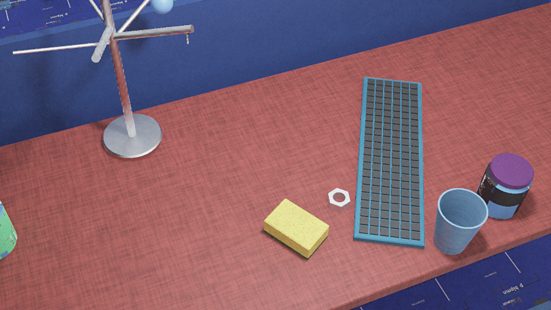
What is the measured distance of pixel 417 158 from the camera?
1311mm

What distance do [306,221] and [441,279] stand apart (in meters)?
1.095

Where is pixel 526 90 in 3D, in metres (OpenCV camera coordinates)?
(0.567, -0.145, 1.473)

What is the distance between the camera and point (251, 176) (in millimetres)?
1291

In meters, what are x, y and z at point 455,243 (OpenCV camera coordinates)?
(0.316, 0.155, 1.147)

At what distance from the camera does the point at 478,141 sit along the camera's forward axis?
136.9cm

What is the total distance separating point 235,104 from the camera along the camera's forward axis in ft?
4.659

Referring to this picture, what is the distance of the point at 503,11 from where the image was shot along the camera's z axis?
70.72 inches

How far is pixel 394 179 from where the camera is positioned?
1.275 metres

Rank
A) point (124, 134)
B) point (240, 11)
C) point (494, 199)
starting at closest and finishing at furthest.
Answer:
point (494, 199), point (124, 134), point (240, 11)

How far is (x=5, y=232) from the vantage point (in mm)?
1126

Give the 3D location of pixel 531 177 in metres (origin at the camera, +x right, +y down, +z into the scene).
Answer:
(0.459, 0.040, 1.171)

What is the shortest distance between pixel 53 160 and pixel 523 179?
0.898 meters

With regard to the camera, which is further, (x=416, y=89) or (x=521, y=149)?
(x=416, y=89)

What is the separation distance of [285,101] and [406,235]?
420 mm

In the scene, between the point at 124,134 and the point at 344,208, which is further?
the point at 124,134

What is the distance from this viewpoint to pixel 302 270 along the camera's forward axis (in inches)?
45.56

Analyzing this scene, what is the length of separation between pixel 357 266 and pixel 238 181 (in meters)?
0.289

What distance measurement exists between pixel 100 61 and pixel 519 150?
900 millimetres

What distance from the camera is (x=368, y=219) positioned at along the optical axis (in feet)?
3.985

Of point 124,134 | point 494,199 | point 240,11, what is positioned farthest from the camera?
point 240,11

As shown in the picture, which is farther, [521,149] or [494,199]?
[521,149]

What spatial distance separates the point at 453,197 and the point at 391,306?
3.200 feet
